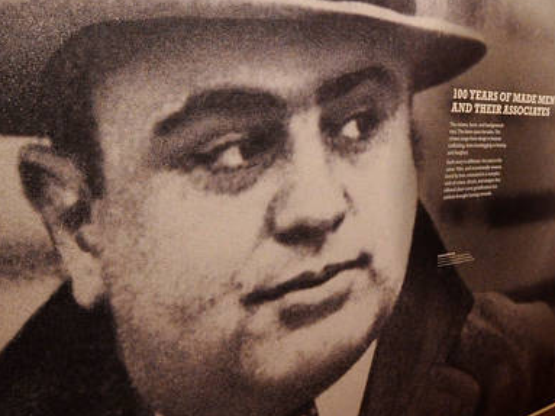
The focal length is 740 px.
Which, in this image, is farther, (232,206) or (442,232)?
(442,232)

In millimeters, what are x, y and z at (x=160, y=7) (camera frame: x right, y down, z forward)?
(-261, -474, 1835)

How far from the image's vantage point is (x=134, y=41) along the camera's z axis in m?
1.81

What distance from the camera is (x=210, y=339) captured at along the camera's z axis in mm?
2078

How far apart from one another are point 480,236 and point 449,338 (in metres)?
0.38

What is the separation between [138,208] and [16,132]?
1.05 feet

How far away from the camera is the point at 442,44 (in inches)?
94.2

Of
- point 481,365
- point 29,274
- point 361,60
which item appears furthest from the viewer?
point 481,365

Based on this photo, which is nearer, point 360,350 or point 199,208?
point 199,208

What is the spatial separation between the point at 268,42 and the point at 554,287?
1.76 metres

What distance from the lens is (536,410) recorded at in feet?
10.3

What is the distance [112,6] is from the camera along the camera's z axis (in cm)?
178

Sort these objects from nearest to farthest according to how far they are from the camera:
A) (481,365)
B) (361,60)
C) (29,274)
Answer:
(29,274) < (361,60) < (481,365)

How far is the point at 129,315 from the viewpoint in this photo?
6.36 ft

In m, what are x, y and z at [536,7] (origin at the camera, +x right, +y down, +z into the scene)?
(0.98, -0.76, 2.64)

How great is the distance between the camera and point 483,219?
2.66m

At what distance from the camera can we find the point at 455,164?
2514 mm

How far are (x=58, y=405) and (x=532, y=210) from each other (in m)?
1.81

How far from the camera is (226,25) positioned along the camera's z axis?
1943mm

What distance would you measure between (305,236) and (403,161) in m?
0.43

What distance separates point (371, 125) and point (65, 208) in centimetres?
91

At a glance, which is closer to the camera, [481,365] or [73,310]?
[73,310]

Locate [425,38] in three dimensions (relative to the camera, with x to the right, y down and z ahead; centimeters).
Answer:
(48, -55, 235)
